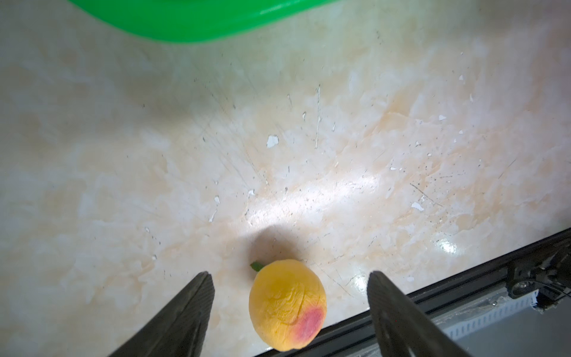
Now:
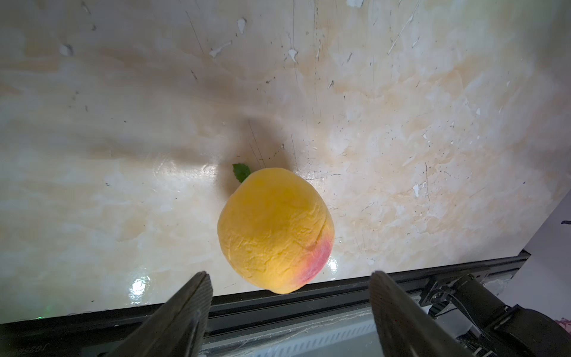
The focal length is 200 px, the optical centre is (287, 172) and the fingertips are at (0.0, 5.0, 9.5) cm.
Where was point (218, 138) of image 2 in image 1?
[234, 256]
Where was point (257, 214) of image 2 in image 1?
[259, 309]
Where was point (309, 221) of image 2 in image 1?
[288, 305]
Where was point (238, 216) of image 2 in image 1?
[252, 311]
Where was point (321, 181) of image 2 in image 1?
[316, 244]
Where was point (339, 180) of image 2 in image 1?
[332, 237]
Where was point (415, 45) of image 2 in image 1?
[334, 128]
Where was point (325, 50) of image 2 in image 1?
[270, 177]
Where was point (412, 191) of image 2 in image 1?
[413, 209]
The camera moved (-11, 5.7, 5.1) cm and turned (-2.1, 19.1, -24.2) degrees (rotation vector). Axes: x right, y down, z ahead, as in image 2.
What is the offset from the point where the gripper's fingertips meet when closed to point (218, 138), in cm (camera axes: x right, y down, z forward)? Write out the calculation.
In image 1: (234, 256)
Lens distortion: small
With the camera's turn undone = (234, 256) rotated by (2.1, -19.1, 24.2) degrees = (119, 213)
Shift in x = 119 − 218 = -99 px
Pixels from centre = 119 − 287 = -168 px
Depth = (focal length × move right − pixels from centre × move ahead) ÷ shift = (200 × (-11) − (-168) × 5.1) ÷ (-99) = (-2200 − (-856.8)) ÷ (-99) = -1343.2 ÷ (-99) = 13.6 cm
Right of the camera ≈ -4.6 cm
Down from the camera ≈ -2.1 cm
Offset = (right, down, depth) − fingertips = (-4.6, -2.1, 13.6) − (0.0, 5.0, 9.5) = (-4.6, -7.1, 4.1) cm
Would closing now pinch that exact spot? no
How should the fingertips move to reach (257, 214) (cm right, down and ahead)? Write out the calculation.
In image 1: (259, 309)
Lens distortion: small
With the camera's turn undone = (259, 309) rotated by (2.1, -19.1, 24.2) degrees = (125, 278)
Shift in x = 125 − 257 = -132 px
Pixels from centre = 125 − 287 = -162 px
Depth = (focal length × move right − pixels from centre × move ahead) ÷ shift = (200 × (-11) − (-162) × 5.1) ÷ (-132) = (-2200 − (-826.2)) ÷ (-132) = -1373.8 ÷ (-132) = 10.4 cm
Right of the camera = (x − centre x) × depth ÷ focal length = (257 − 287) × 10.4 ÷ 200 = -1.6 cm
Down from the camera = (y − centre y) × depth ÷ focal length = (214 − 172) × 10.4 ÷ 200 = 2.2 cm
Offset = (right, down, depth) − fingertips = (-1.6, 2.2, 10.4) − (0.0, 5.0, 9.5) = (-1.6, -2.8, 0.9) cm
Would closing now pinch that exact spot? no
